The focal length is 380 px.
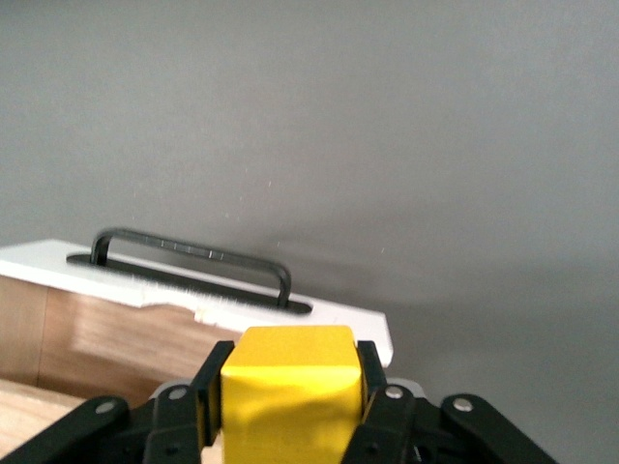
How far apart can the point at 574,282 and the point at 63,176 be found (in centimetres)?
61.8

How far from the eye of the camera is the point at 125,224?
0.460 metres

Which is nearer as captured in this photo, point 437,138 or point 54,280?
point 54,280

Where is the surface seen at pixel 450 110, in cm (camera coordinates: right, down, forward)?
(15.1, -13.5, 40.8)

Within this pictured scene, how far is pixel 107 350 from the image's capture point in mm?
347

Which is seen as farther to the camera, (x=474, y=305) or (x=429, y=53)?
(x=474, y=305)

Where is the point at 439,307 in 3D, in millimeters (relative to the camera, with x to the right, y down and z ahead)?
(149, 87, 437)

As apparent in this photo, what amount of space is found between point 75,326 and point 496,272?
1.445 ft

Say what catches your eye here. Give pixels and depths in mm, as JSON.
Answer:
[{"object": "yellow block", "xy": [290, 387], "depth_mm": 123}]

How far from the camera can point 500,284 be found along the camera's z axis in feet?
1.399

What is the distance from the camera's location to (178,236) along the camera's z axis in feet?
1.493

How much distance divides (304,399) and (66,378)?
0.340 metres

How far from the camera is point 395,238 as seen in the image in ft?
1.414

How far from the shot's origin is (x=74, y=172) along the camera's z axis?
0.457 m

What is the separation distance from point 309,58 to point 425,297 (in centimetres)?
30.2

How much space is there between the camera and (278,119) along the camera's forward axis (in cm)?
42.6

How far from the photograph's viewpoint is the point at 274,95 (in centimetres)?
42.3

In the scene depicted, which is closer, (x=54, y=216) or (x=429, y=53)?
(x=429, y=53)
